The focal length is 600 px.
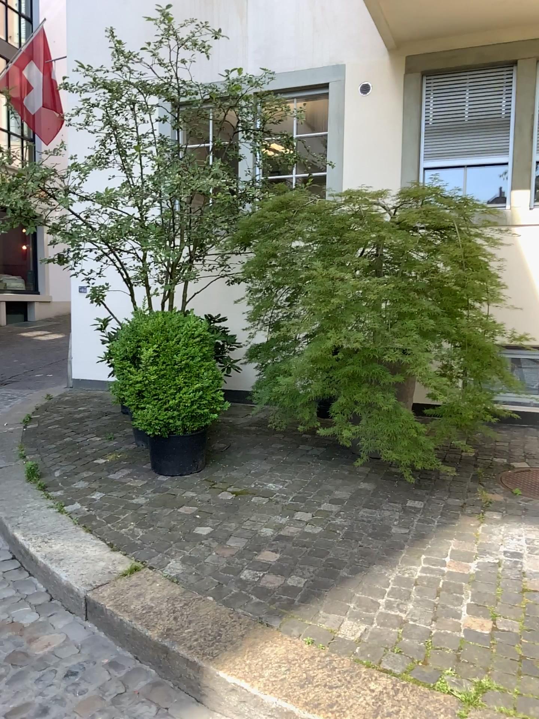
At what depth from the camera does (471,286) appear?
3.62 meters

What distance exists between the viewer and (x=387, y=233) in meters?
3.52

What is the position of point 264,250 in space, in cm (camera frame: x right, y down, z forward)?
(-4, -68, 379)

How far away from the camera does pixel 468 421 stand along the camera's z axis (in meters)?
3.80

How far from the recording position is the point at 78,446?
4500mm

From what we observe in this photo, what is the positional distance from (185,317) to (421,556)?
213 centimetres

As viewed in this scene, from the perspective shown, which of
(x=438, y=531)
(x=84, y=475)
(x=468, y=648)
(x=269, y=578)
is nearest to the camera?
(x=468, y=648)

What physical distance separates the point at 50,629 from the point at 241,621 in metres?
0.79

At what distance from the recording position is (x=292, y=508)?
3346 mm

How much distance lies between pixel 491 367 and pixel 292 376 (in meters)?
1.25

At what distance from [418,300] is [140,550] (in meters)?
2.08

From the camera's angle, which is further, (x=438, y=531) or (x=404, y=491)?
(x=404, y=491)

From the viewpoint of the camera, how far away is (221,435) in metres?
4.77

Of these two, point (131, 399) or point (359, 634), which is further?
point (131, 399)

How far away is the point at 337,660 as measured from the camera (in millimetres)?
2039

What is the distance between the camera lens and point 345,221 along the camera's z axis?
3.62 metres

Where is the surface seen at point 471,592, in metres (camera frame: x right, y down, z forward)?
(0.82, 0.96, 2.43)

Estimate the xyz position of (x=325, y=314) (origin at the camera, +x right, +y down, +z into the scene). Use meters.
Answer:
(0.33, -0.25, 3.56)

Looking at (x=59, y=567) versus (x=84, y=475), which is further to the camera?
(x=84, y=475)

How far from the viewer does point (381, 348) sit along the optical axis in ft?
11.7

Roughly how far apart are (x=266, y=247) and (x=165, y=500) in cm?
166

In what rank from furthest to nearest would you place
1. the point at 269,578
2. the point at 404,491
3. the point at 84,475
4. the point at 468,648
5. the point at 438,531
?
the point at 84,475 > the point at 404,491 > the point at 438,531 > the point at 269,578 > the point at 468,648

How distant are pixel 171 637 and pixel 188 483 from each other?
1.60 metres
